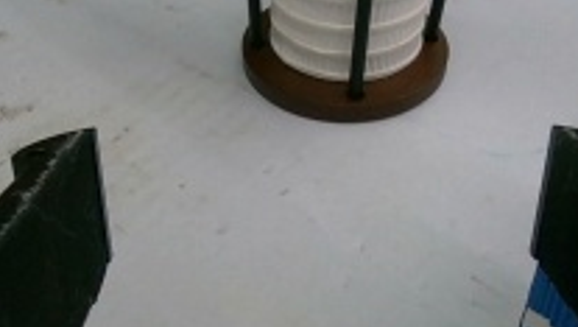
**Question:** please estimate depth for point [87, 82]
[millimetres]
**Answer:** roughly 316 millimetres

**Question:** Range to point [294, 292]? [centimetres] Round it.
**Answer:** roughly 22 centimetres

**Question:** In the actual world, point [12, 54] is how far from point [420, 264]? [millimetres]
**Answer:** roughly 249 millimetres

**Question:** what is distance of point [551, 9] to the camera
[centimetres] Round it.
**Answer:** roughly 36 centimetres

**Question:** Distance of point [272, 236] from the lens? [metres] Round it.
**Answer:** roughly 0.24 metres

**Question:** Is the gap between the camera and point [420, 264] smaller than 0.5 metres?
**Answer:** yes

